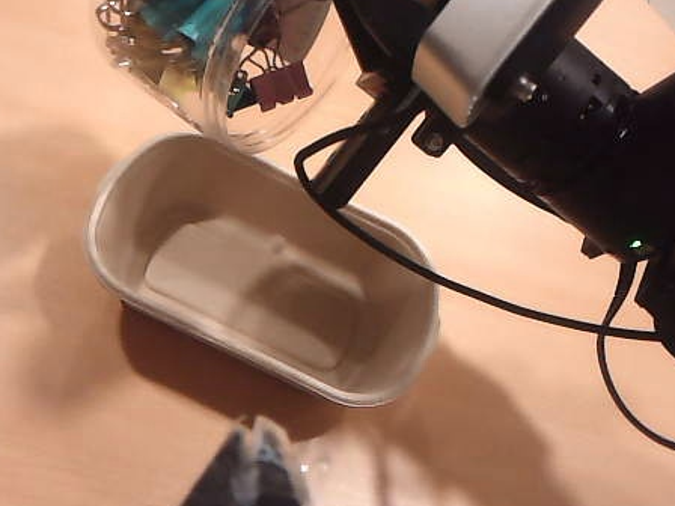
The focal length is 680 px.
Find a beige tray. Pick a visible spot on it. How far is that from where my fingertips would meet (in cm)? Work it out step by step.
Where the fingertips would meet: pixel (245, 455), depth ≈ 9.5 cm
Beige tray: pixel (207, 240), depth ≈ 40.7 cm
Forward = object depth - fingertip depth = 40.7 - 9.5 = 31.2 cm
Right of the fingertips ≈ -5.4 cm
Down from the fingertips ≈ -0.3 cm
Straight-line distance = √(forward² + right² + down²) = √(31.2² + (-5.4)² + (-0.3)²) = 31.7 cm
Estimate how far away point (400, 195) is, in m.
0.475
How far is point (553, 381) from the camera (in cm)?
42.4
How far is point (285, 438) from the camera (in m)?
0.358
